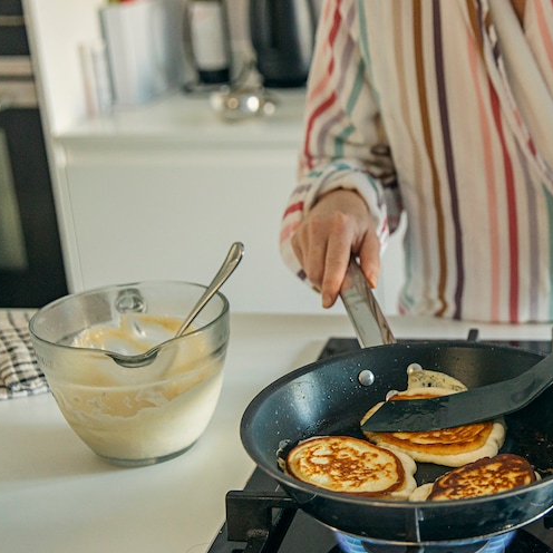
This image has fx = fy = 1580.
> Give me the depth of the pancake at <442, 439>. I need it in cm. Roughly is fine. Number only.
113
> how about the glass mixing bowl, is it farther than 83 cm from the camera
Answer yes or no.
Yes
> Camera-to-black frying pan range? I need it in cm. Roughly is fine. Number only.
118
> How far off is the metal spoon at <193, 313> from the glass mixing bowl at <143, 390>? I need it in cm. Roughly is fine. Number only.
8
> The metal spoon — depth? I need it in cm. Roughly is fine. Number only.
120
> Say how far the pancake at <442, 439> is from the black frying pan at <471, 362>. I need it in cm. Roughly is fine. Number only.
8
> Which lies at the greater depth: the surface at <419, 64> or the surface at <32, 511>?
surface at <419, 64>
